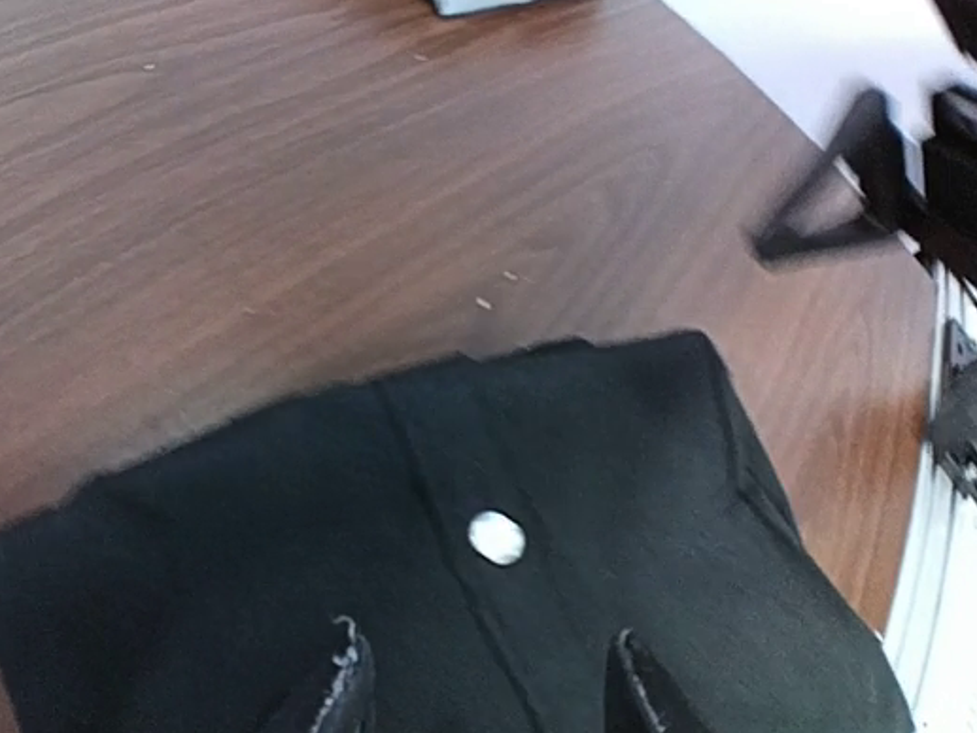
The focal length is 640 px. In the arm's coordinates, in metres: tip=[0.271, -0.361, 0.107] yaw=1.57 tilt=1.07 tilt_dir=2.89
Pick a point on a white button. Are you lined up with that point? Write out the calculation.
White button: at (497, 539)
Spot straight below the gripper: (390, 678)
Error right in the picture ≈ 0.027 m
Error up in the picture ≈ 0.039 m
Picture right, in the arm's axes = (cos(yaw), sin(yaw)) = (cos(1.57), sin(1.57)) = (0.001, 1.000)
Picture up, in the arm's axes = (-sin(yaw), cos(yaw)) = (-1.000, 0.001)
Move = error right × picture right + error up × picture up = 0.027 × (0.001, 1.000) + 0.039 × (-1.000, 0.001) = (-0.039, 0.027) m
New position = tip + move = (0.271, -0.361) + (-0.039, 0.027) = (0.232, -0.334) m
Distance to move = √((-0.039)² + 0.027²) = 0.047 m
Lined up (within 0.02 m)? 0.047 ≥ 0.02, so no
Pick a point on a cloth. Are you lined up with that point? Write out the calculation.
Cloth: at (157, 609)
Spot straight below the gripper: (390, 678)
Error right in the picture ≈ -0.056 m
Error up in the picture ≈ 0.009 m
Picture right, in the arm's axes = (cos(yaw), sin(yaw)) = (cos(1.57), sin(1.57)) = (0.001, 1.000)
Picture up, in the arm's axes = (-sin(yaw), cos(yaw)) = (-1.000, 0.001)
Move = error right × picture right + error up × picture up = -0.056 × (0.001, 1.000) + 0.009 × (-1.000, 0.001) = (-0.009, -0.056) m
New position = tip + move = (0.271, -0.361) + (-0.009, -0.056) = (0.262, -0.417) m
Distance to move = √((-0.009)² + (-0.056)²) = 0.057 m
Lined up (within 0.02 m)? 0.057 ≥ 0.02, so no
